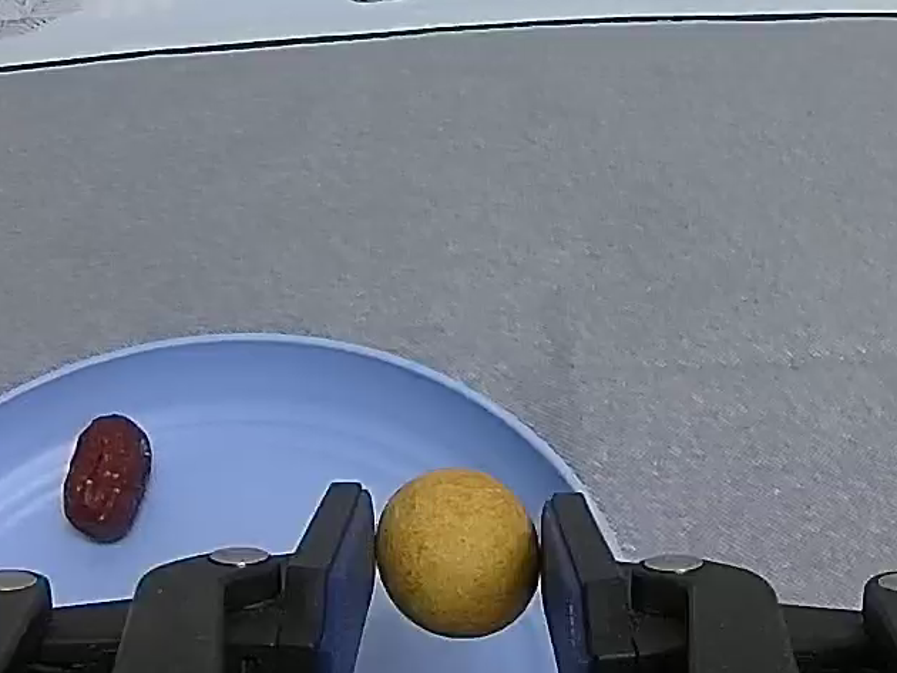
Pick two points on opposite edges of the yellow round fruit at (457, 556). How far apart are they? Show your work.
Actual size ≈ 2.3 cm
Edges: (457, 468), (457, 638)
Size in the image = 638 - 468 = 170 px
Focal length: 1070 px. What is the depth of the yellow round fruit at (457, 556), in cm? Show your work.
Distance = focal length × actual size / size in the image = 1070 × 2.3 / 170 = 14.5 cm
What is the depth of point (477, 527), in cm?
13.8
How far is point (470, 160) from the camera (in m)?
0.393
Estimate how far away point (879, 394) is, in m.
0.292
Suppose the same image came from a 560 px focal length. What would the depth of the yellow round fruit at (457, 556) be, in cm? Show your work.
Distance = focal length × actual size / size in the image = 560 × 2.3 / 170 = 7.6 cm
